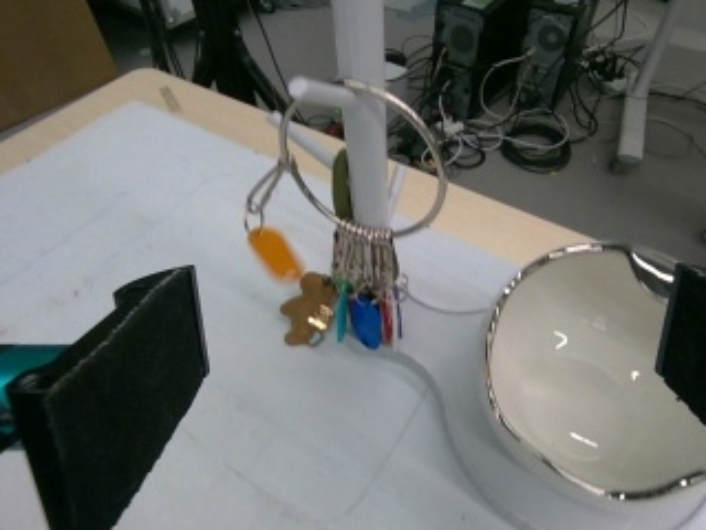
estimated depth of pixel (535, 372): 11 inches
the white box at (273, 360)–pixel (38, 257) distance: not in this picture
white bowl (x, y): (585, 374)
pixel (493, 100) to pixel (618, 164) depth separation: 11 inches
